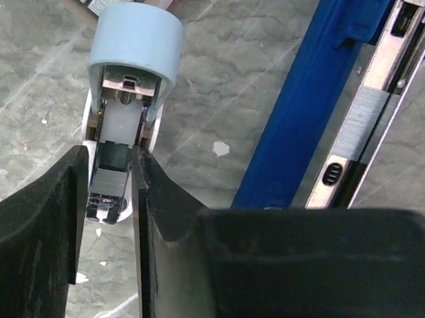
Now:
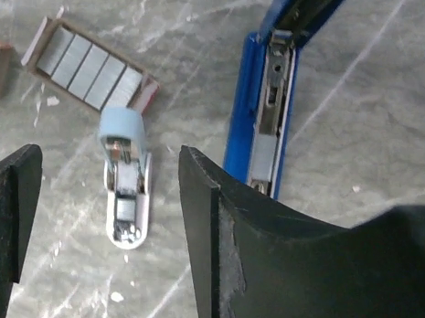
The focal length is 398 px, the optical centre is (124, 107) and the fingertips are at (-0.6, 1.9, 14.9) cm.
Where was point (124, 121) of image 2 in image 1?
[148, 42]
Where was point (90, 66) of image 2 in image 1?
out of view
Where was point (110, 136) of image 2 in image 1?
[114, 65]
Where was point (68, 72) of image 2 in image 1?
out of view
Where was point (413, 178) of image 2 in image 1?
out of view
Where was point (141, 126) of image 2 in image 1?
[176, 54]
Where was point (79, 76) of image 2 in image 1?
out of view
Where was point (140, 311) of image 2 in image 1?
[109, 297]
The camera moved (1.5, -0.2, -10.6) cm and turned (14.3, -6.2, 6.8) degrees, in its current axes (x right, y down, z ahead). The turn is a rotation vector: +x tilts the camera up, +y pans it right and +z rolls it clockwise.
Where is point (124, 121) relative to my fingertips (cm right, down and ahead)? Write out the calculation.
Same point in image 1: (148, 42)
Lens distortion: small
Without the rotation = (148, 42) rotated by (-14.3, 6.2, -6.8) degrees = (189, 137)
Parallax in x = 189 − 124 = 65 px
Pixels from centre = 189 − 124 = 65 px
Depth = (focal length × move right − pixels from centre × move ahead) ÷ parallax = (398 × 1.5 − 65 × (-10.6)) ÷ 65 = (597 − (-689)) ÷ 65 = 1286 ÷ 65 = 19.8 cm
Right of the camera = (x − centre x) × depth ÷ focal length = (124 − 124) × 19.8 ÷ 398 = 0.0 cm
Down from the camera = (y − centre y) × depth ÷ focal length = (121 − 107) × 19.8 ÷ 398 = 0.7 cm
From the fingertips = (right, down, depth) − fingertips = (0.0, 0.7, 19.8) − (-0.6, 1.9, 14.9) = (0.6, -1.2, 4.9) cm
Between the fingers? no
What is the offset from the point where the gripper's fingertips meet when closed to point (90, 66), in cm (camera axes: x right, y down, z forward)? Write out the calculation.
Same point in image 1: out of view, so can't triangulate
Depth by eye ≈ 26.0 cm
Right of the camera = (x − centre x) × depth ÷ focal length = (90 − 124) × 26.0 ÷ 398 = -2.2 cm
Down from the camera = (y − centre y) × depth ÷ focal length = (66 − 107) × 26.0 ÷ 398 = -2.7 cm
From the fingertips = (right, down, depth) − fingertips = (-2.2, -2.7, 26.0) − (-0.6, 1.9, 14.9) = (-1.6, -4.6, 11.1) cm
Between the fingers? no
